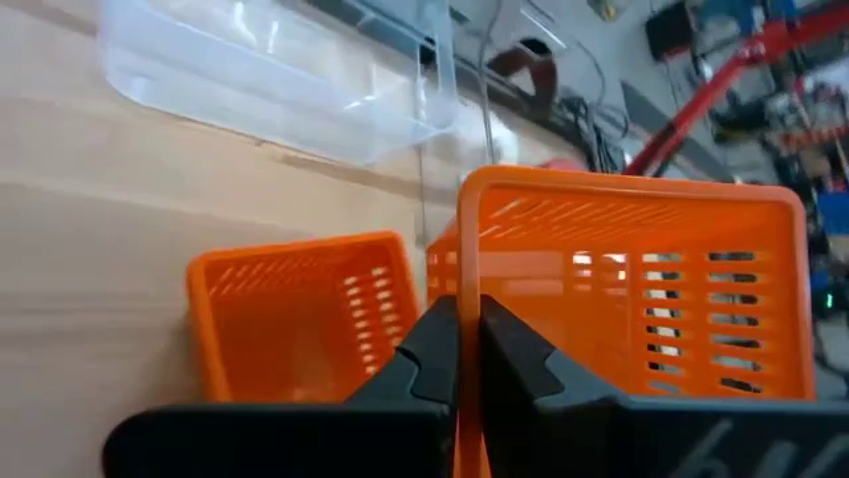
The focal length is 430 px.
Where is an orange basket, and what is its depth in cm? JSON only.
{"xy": [305, 312], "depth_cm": 26.9}
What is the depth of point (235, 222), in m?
0.252
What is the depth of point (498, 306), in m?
0.097
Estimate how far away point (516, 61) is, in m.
0.494
